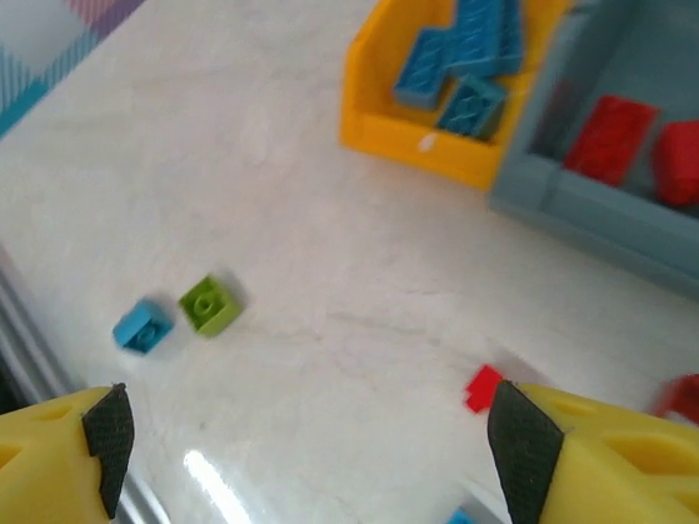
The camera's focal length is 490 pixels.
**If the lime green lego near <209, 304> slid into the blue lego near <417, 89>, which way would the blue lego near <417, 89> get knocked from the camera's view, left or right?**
right

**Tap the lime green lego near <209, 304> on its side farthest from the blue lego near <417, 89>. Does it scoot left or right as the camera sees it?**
right

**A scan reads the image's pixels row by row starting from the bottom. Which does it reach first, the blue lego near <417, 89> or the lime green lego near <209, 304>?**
the lime green lego

